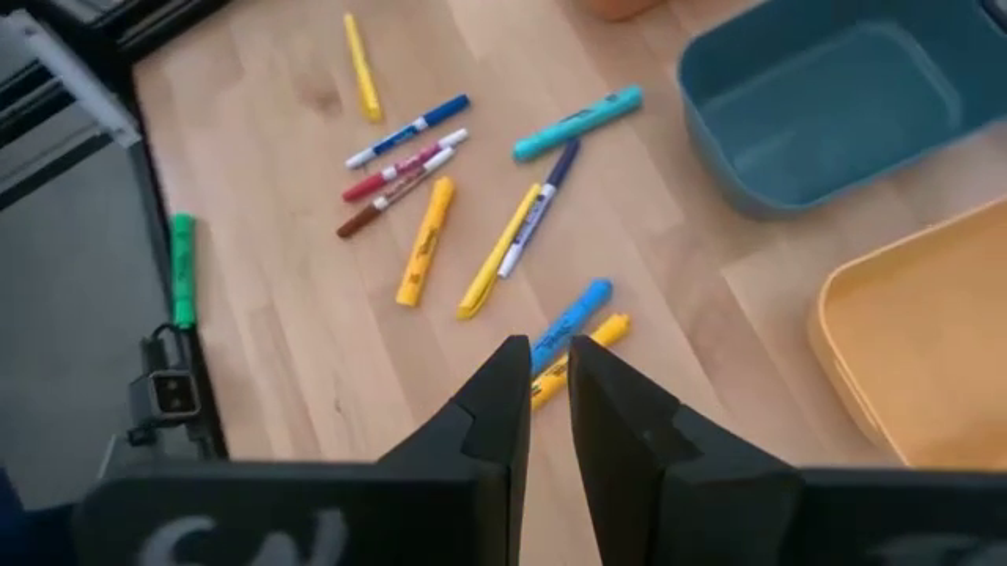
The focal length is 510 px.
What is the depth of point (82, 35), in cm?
57.5
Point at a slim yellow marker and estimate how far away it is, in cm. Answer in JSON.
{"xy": [406, 297], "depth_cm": 44.5}
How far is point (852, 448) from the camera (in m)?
0.354
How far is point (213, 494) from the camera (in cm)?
3.4
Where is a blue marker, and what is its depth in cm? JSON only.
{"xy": [452, 107], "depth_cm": 48.3}
